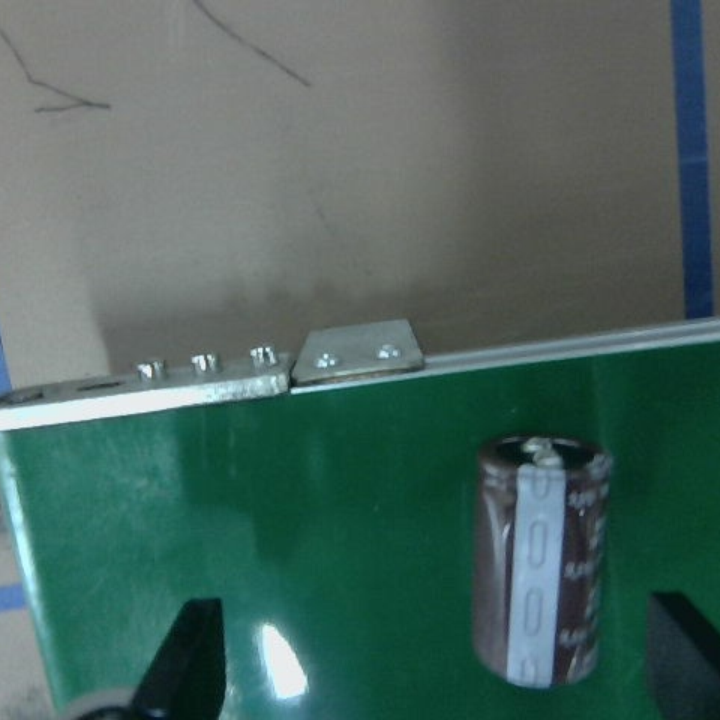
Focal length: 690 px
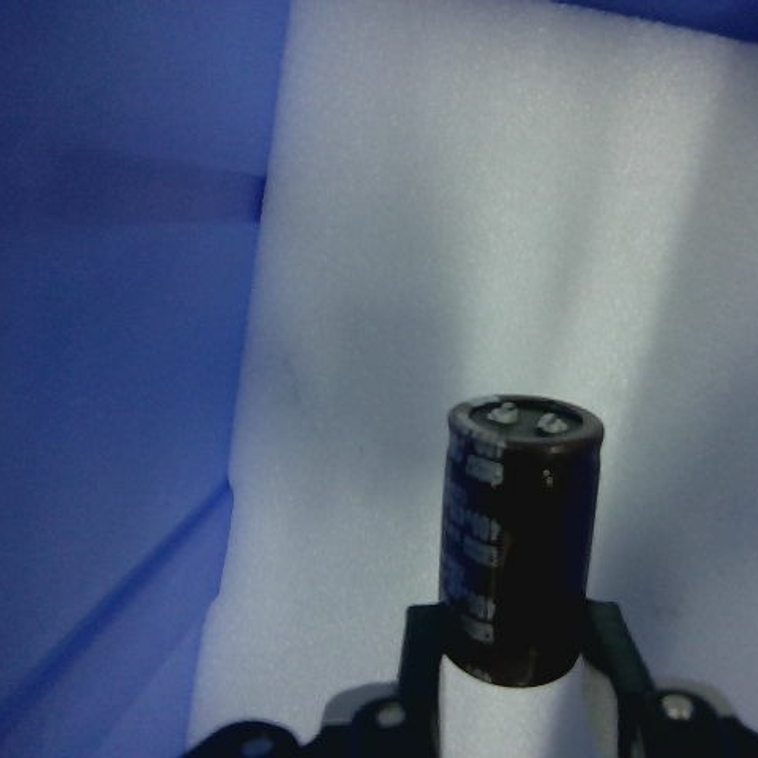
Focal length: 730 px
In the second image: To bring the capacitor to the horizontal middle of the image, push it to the left.
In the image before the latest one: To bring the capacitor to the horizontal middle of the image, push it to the left.
